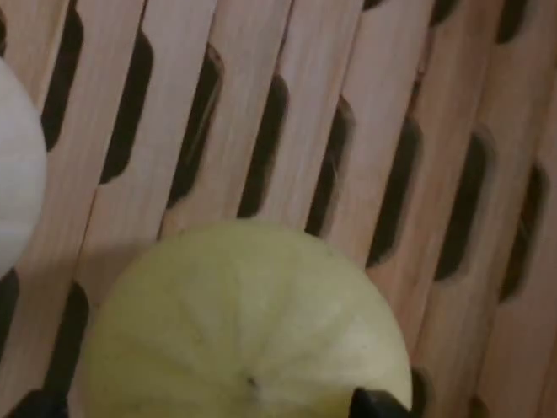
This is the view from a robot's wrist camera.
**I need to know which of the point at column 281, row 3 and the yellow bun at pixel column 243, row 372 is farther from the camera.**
the point at column 281, row 3

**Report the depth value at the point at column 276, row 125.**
about 6.4 inches

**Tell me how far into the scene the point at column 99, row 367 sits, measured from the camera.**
about 4.9 inches

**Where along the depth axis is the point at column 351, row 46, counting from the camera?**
about 6.5 inches

